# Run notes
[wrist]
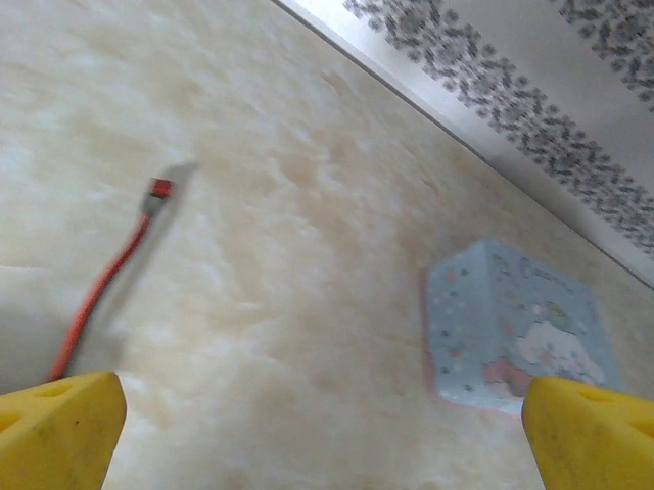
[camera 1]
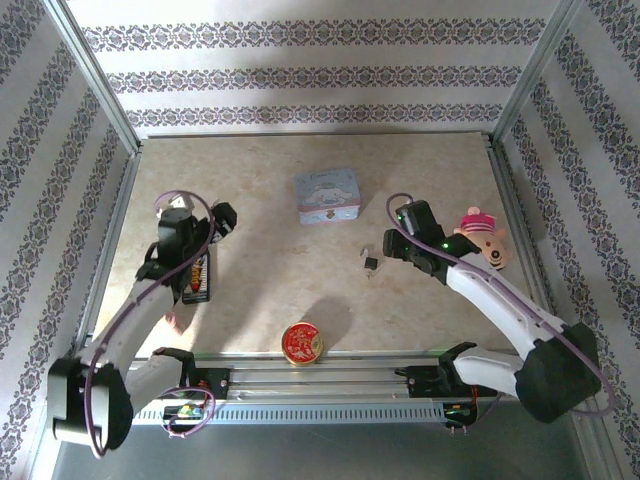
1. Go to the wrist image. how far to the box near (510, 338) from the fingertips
About 9.8 inches
